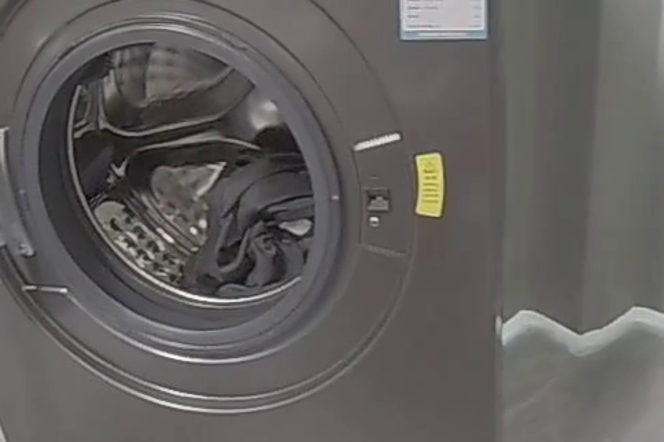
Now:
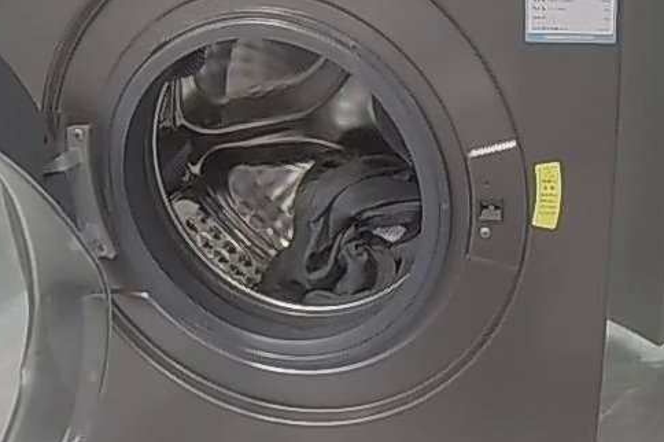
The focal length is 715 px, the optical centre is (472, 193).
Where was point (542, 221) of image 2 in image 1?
[427, 210]
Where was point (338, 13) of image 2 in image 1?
[229, 17]
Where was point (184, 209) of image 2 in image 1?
[109, 210]
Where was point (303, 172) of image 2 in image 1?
[219, 171]
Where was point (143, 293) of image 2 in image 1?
[61, 289]
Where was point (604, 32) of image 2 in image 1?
[475, 29]
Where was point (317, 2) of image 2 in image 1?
[210, 7]
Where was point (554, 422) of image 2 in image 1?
[453, 404]
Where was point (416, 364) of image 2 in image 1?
[318, 351]
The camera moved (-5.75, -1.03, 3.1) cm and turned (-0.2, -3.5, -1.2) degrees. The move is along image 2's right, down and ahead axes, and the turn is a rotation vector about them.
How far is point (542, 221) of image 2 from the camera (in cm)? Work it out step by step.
Match in image 1: (427, 210)
Lens distortion: small
Without the rotation = (427, 210) rotated by (0.2, 3.5, 1.2) degrees = (470, 207)
Shift in x = 470 - 542 = -72 px
Pixels from centre = 470 - 472 = -2 px
Depth = (focal length * move right - pixels from centre * move ahead) / shift = (715 * (-5.75) - (-2) * 3.1) / (-72) = (-4111.25 - (-6.2)) / (-72) = -4105.05 / (-72) = 57.0 cm
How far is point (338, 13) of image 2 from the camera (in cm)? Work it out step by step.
Match in image 1: (229, 17)
Lens distortion: too large to triangulate
Estimated depth ≈ 54.2 cm
